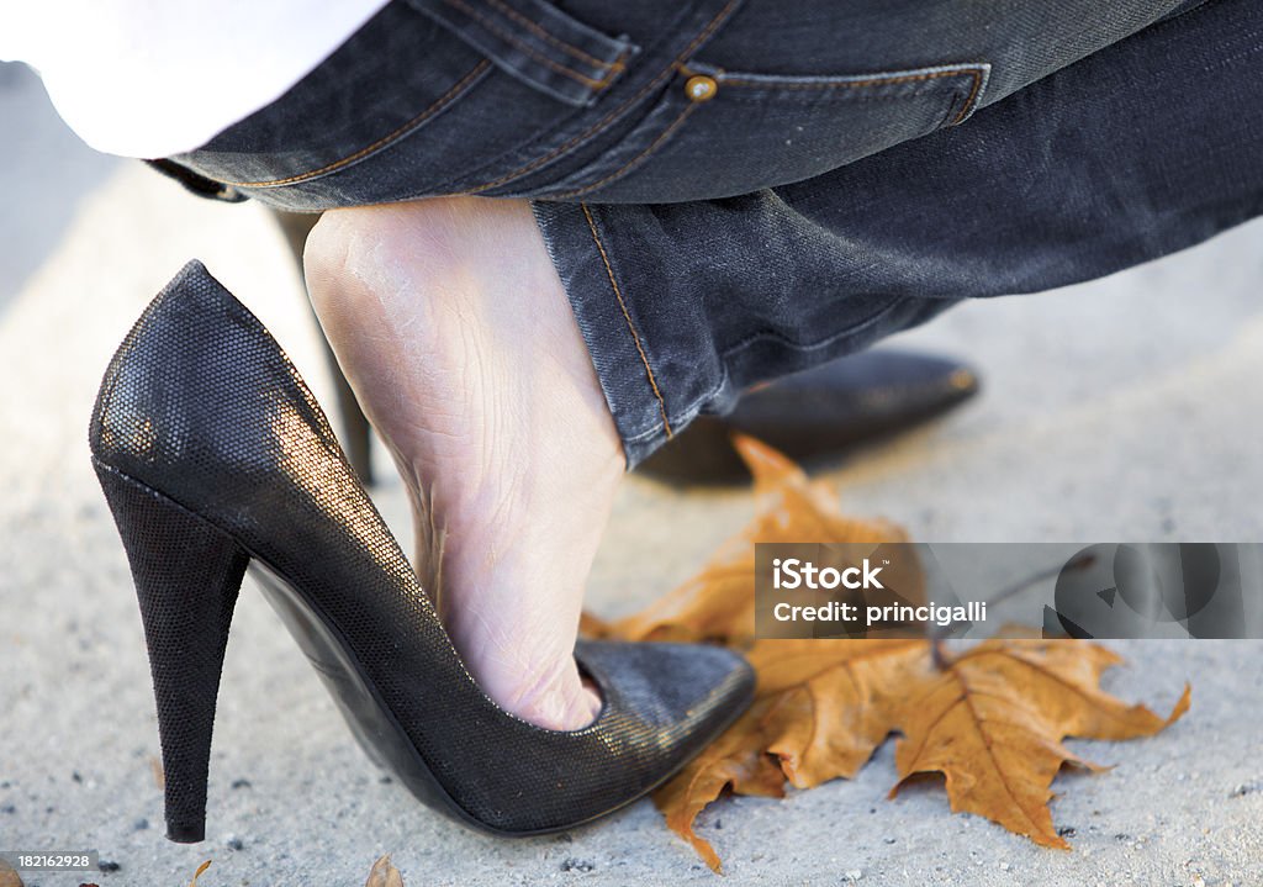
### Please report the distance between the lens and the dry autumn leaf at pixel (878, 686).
about 69.7 cm

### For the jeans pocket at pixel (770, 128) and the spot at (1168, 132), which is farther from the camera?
the spot at (1168, 132)

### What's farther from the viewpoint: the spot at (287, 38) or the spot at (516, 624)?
the spot at (516, 624)

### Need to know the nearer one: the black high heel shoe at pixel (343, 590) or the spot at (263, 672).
the black high heel shoe at pixel (343, 590)

